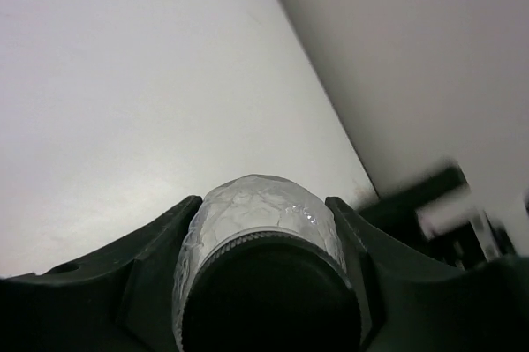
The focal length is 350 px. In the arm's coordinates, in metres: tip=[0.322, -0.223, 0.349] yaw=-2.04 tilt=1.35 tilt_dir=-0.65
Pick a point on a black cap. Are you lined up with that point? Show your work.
Black cap: at (270, 311)
Spot straight below the gripper: (94, 273)
Error right in the image ≈ -0.028 m, ignoring height (the point only appears right of the landing spot because of the viewpoint)
Error up in the image ≈ -0.044 m
Image right, in the arm's axes = (cos(yaw), sin(yaw)) = (cos(-2.04), sin(-2.04)) = (-0.452, -0.892)
Image up, in the arm's axes = (-sin(yaw), cos(yaw)) = (0.892, -0.452)
Move = error right · image right + error up · image up = -0.028 · (-0.452, -0.892) + (-0.044) · (0.892, -0.452) = (-0.027, 0.045) m
Goal = tip + move = (0.322, -0.223) + (-0.027, 0.045) = (0.295, -0.178) m
Distance to move = √((-0.027)² + 0.045²) = 0.052 m
Lined up (within 0.02 m)? 0.052 ≥ 0.02, so no
